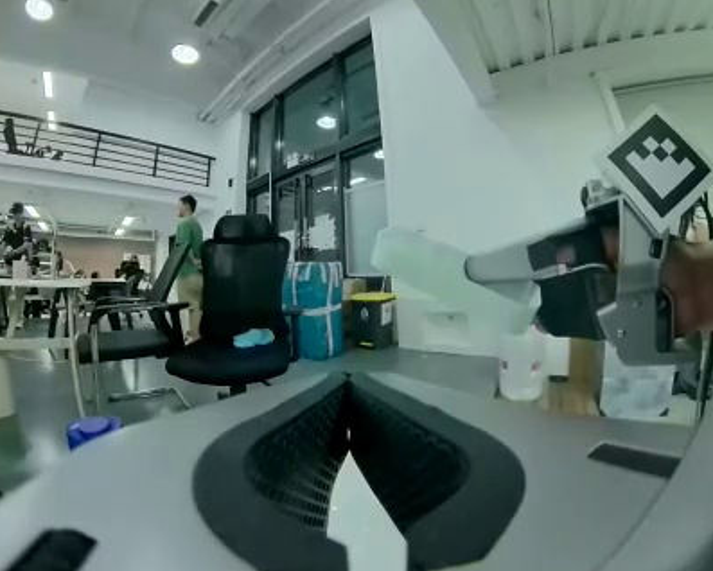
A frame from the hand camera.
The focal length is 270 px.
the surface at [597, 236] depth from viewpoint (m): 0.14
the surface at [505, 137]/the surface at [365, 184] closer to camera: surface at [505, 137]
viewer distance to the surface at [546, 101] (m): 1.81
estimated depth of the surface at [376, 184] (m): 3.37
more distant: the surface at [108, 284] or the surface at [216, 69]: surface at [216, 69]
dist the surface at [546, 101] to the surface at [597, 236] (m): 2.79
